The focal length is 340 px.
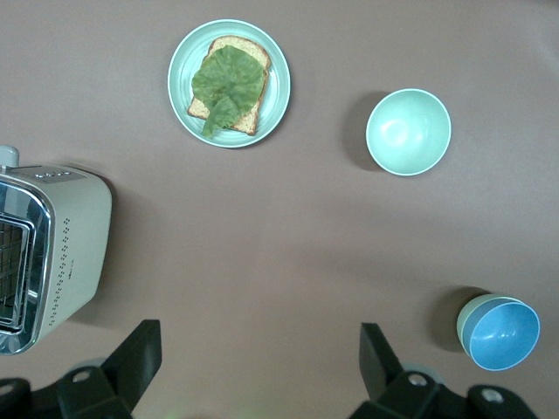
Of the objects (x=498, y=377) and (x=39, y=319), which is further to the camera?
(x=498, y=377)

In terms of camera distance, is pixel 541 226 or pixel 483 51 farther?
pixel 541 226

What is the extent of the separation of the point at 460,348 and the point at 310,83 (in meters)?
0.58

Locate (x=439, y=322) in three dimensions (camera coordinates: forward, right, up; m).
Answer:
(0.649, 0.304, -0.211)

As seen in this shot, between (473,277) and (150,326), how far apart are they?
2.124ft

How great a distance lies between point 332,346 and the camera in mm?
657

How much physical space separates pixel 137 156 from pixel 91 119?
9.9 cm

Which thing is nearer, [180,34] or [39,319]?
[39,319]

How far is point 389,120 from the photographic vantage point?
56.7cm

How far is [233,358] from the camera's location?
0.66 m

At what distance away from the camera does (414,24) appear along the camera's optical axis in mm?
554

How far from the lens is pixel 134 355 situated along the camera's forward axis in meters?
0.12

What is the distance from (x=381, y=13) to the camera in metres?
0.55

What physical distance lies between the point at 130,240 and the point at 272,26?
449mm

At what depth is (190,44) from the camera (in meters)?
0.55

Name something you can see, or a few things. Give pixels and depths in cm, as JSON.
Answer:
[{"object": "sage-green bowl", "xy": [464, 319], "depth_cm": 60.0}, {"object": "blue bowl", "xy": [501, 332], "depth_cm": 62.6}]

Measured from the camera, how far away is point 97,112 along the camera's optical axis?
0.58m

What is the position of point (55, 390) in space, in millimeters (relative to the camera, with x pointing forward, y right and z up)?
(102, -69, -54)
